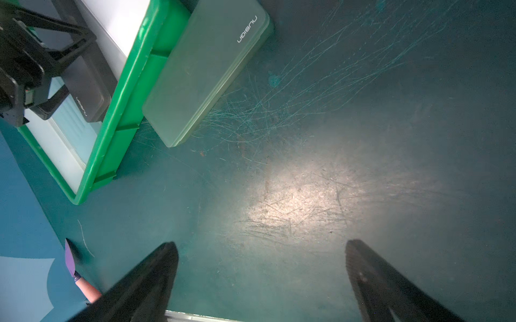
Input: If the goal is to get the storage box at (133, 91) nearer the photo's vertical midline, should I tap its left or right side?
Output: Left
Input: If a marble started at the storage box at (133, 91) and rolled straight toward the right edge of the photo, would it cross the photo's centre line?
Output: Yes
